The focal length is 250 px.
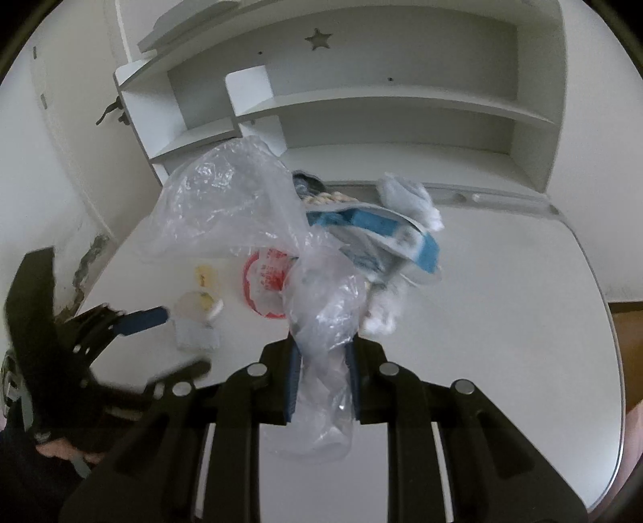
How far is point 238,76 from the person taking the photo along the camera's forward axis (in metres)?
0.287

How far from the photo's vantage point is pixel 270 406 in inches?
2.56

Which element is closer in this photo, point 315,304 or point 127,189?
point 315,304

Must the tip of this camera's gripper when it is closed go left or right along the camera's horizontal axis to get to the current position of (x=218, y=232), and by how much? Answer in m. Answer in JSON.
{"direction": "left", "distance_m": 0.052}

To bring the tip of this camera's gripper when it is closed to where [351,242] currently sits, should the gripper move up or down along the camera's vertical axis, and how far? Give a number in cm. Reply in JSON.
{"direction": "up", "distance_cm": 5.3}

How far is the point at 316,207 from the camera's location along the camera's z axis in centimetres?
20.4

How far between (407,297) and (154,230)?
7.73 inches

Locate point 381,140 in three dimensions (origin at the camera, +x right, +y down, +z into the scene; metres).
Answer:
(0.115, -0.239, 0.426)

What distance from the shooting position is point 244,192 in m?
0.118

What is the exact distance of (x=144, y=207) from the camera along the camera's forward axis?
781 millimetres

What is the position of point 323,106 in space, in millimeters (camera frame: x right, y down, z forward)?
(2, -207, 277)

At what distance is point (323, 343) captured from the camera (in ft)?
0.293

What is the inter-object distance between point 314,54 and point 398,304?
0.429m

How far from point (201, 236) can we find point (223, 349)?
0.425 feet

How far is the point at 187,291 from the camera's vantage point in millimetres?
256

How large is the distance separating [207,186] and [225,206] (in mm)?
18

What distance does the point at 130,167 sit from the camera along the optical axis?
64.5 cm

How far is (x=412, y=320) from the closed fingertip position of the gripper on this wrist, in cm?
9.5

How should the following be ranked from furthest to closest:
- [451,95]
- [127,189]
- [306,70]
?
1. [127,189]
2. [306,70]
3. [451,95]

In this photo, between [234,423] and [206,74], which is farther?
[206,74]

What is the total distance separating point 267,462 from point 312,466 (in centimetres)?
3.2

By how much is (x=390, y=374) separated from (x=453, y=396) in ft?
0.076

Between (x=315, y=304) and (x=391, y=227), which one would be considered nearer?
(x=315, y=304)

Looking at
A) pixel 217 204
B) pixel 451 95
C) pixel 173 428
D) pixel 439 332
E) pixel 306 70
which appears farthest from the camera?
pixel 306 70

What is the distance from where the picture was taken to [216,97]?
407 mm

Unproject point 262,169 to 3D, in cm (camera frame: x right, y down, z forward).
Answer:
(-3.1, -4.9, 12.0)

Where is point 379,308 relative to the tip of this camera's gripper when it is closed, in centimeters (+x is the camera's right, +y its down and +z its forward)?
(4.2, -0.4, 5.0)
